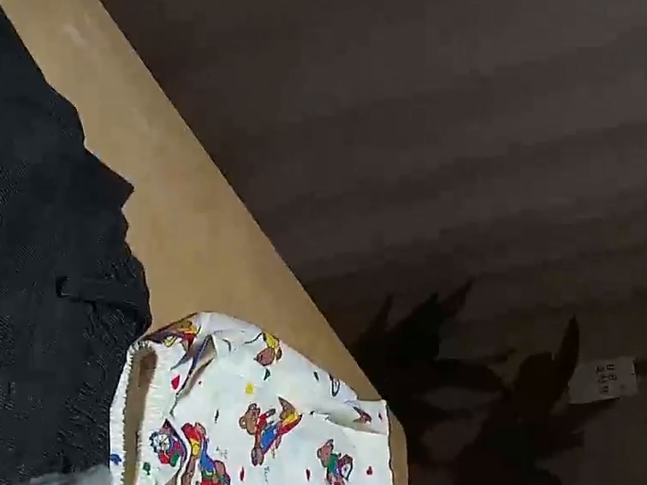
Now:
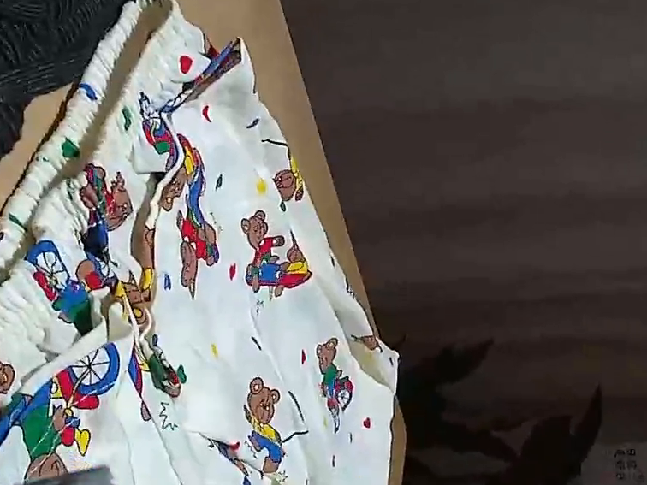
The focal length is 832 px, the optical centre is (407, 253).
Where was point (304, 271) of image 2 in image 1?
[295, 417]
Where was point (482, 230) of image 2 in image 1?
[447, 189]
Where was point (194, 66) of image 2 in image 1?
[181, 375]
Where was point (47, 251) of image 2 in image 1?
out of view
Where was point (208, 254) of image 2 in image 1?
out of view
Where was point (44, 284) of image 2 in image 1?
out of view
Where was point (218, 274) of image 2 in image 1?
out of view
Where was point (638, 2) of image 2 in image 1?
out of view
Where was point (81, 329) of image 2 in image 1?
out of view
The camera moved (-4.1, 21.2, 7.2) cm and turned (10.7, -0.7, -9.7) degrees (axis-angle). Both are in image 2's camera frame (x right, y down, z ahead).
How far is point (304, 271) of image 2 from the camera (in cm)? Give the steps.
Match in image 1: (295, 417)
Lens distortion: small
Corrected for the turn = (295, 417) rotated by (-10.7, 0.7, 9.7) degrees = (259, 563)
Shift in y = 563 - 271 = 292 px
Pixels from centre = 563 - 253 = 310 px
Depth = (focal length × move down - pixels from centre × move ahead) / shift = (832 × 21.2 - 310 × 7.2) / 292 = (17638.4 - 2232) / 292 = 15406.4 / 292 = 52.8 cm
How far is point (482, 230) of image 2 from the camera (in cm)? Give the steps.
Match in image 1: (447, 189)
Lens distortion: small
Corrected for the turn = (447, 189) rotated by (-10.7, 0.7, 9.7) degrees = (454, 353)
Shift in y = 353 - 230 = 123 px
Pixels from centre = 353 - 253 = 100 px
Depth = (focal length × move down - pixels from centre × move ahead) / shift = (832 × 21.2 - 100 × 7.2) / 123 = (17638.4 - 720) / 123 = 16918.4 / 123 = 137.5 cm
